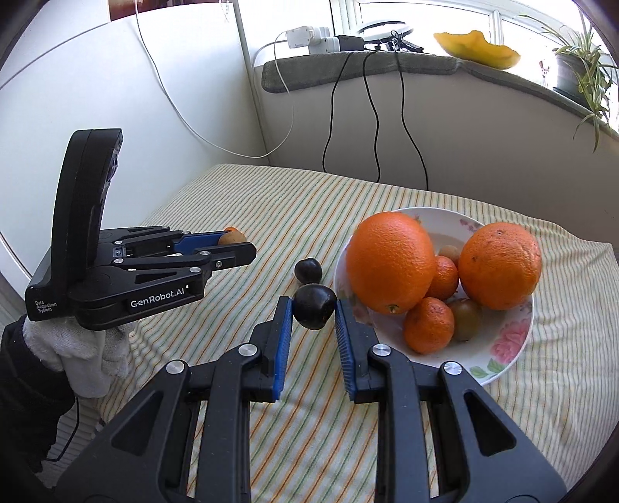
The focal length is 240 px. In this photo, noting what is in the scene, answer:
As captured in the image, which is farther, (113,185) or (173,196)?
(173,196)

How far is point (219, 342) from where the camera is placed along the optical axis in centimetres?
17.9

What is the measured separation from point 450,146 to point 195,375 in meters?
0.48

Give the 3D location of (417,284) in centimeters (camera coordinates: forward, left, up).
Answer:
(13.1, -6.4, -2.4)

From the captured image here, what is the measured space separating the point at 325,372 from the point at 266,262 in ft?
0.42

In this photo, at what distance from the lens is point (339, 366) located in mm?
155

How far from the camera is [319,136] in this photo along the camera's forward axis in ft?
1.55

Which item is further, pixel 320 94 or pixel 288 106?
pixel 288 106

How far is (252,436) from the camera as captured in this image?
12.1 cm

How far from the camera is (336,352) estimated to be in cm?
16.3

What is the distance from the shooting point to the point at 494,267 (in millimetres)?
121

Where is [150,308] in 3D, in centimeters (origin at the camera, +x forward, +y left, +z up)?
(9.3, 7.7, -3.1)

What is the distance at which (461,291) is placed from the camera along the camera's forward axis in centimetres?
16.4

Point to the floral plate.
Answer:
[503,348]

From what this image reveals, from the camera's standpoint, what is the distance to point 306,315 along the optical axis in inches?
4.40

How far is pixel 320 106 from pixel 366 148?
0.420 feet

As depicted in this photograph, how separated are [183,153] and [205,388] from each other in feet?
1.49

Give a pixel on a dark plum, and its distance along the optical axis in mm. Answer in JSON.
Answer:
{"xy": [314, 312], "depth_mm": 111}

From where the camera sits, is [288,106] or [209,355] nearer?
[209,355]
